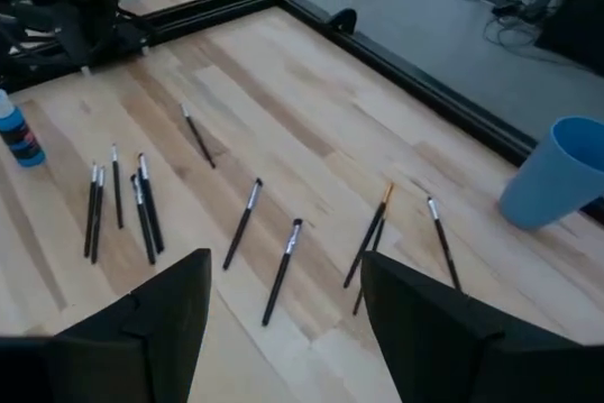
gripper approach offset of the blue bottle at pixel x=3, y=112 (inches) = 12.8
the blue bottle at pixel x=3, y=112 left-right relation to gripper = left
